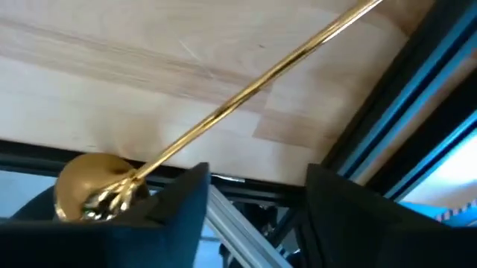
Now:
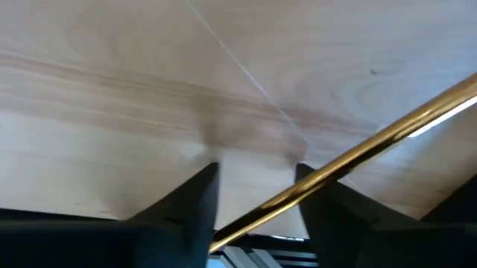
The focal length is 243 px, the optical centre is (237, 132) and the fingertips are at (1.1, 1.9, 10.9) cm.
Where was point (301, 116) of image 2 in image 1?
[221, 74]
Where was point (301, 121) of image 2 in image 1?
[221, 78]
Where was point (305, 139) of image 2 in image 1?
[225, 90]
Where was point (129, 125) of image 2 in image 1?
[109, 76]
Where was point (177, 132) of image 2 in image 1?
[141, 83]
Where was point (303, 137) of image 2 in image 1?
[224, 89]
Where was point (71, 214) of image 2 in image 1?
[68, 148]
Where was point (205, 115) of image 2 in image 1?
[159, 72]
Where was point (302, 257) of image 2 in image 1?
[249, 194]
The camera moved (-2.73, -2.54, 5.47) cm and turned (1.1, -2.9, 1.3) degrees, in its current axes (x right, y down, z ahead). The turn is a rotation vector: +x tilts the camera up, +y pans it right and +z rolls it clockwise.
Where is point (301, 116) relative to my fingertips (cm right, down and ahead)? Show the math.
Same point in image 1: (221, 74)
Lens distortion: small
With the camera's turn undone = (221, 74) rotated by (-1.1, 2.9, -1.3) degrees = (232, 79)
Disparity in x = 232 - 301 = -69 px
Pixels from centre = 232 - 237 = -5 px
Depth = (focal length * move right - pixels from centre * move ahead) / disparity = (243 * (-2.73) - (-5) * 5.47) / (-69) = (-663.39 - (-27.35)) / (-69) = -636.04 / (-69) = 9.2 cm
Right of the camera = (x - centre x) * depth / focal length = (301 - 237) * 9.2 / 243 = 2.4 cm
Down from the camera = (y - centre y) * depth / focal length = (116 - 132) * 9.2 / 243 = -0.6 cm
Offset = (right, down, depth) - fingertips = (2.4, -0.6, 9.2) - (1.1, 1.9, 10.9) = (1.3, -2.5, -1.7) cm
Would the fingertips close on that exact spot? no
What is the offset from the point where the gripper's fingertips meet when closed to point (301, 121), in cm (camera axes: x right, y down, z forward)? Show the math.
Same point in image 1: (221, 78)
Lens distortion: small
With the camera's turn undone = (221, 78) rotated by (-1.1, 2.9, -1.3) degrees = (232, 83)
Disparity in x = 232 - 301 = -69 px
Pixels from centre = 232 - 237 = -5 px
Depth = (focal length * move right - pixels from centre * move ahead) / disparity = (243 * (-2.73) - (-5) * 5.47) / (-69) = (-663.39 - (-27.35)) / (-69) = -636.04 / (-69) = 9.2 cm
Right of the camera = (x - centre x) * depth / focal length = (301 - 237) * 9.2 / 243 = 2.4 cm
Down from the camera = (y - centre y) * depth / focal length = (121 - 132) * 9.2 / 243 = -0.4 cm
Offset = (right, down, depth) - fingertips = (2.4, -0.4, 9.2) - (1.1, 1.9, 10.9) = (1.3, -2.3, -1.7) cm
Would the fingertips close on that exact spot? no
